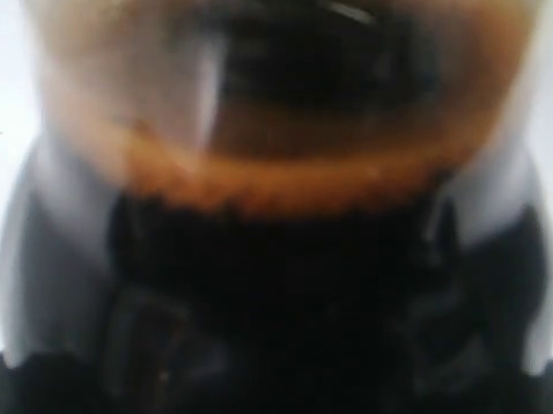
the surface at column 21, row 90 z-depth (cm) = 39
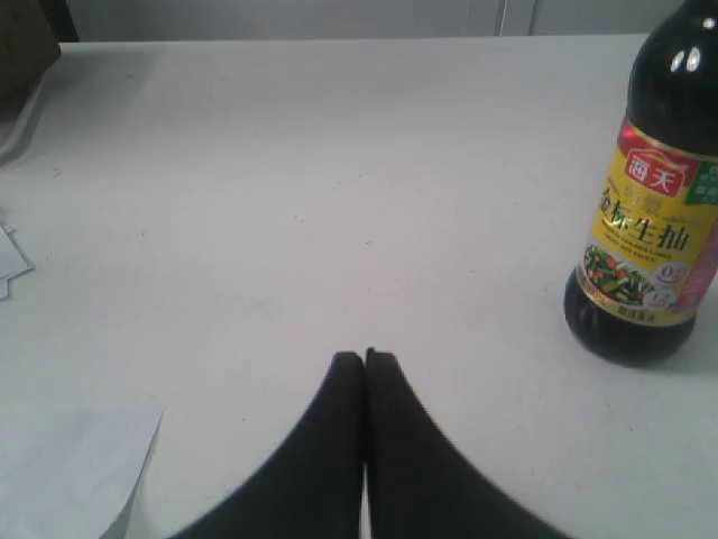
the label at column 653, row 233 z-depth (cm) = 25
